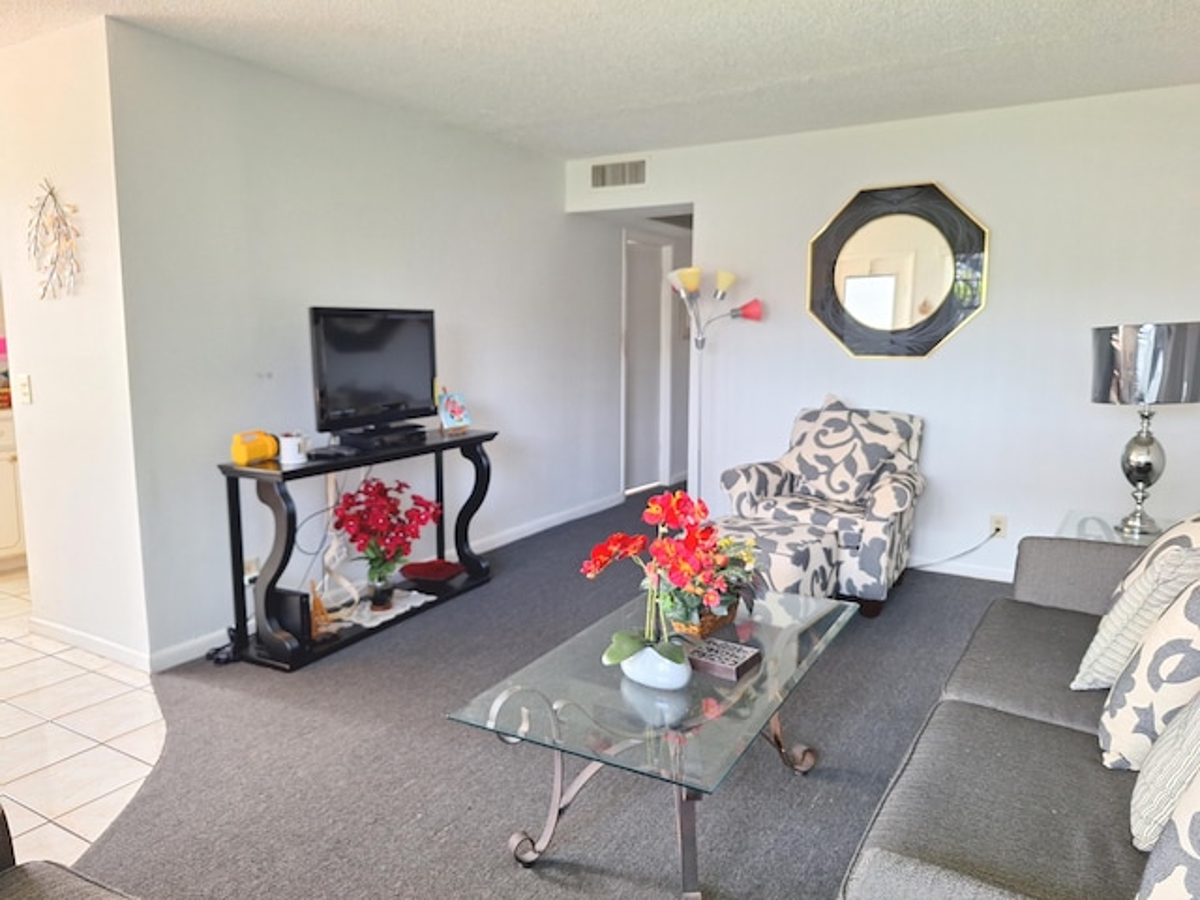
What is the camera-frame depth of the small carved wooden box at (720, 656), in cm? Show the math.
Edges: (689, 645), (760, 660)
Real span parallel to the image plane: about 18.5 cm
Apparent span = sqrt((760 - 689)^2 + (660 - 645)^2) = 73 px
Focal length: about 820 px
Depth = focal length * real span / apparent span = 820 * 18.5 / 73 = 207.8 cm
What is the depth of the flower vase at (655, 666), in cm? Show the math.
Edges: (620, 662), (689, 682)
Real span parallel to the image plane: about 17.1 cm
Apparent span = sqrt((689 - 620)^2 + (682 - 662)^2) = 72 px
Depth = focal length * real span / apparent span = 820 * 17.1 / 72 = 194.8 cm
